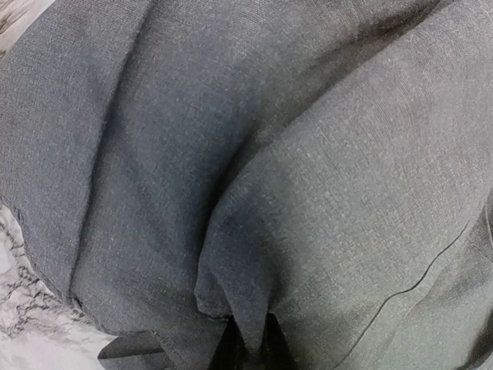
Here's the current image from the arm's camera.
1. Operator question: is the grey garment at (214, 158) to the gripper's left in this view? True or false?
True
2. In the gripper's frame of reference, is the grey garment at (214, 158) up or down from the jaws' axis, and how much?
6 cm up
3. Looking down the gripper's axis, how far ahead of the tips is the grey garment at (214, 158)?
3 cm
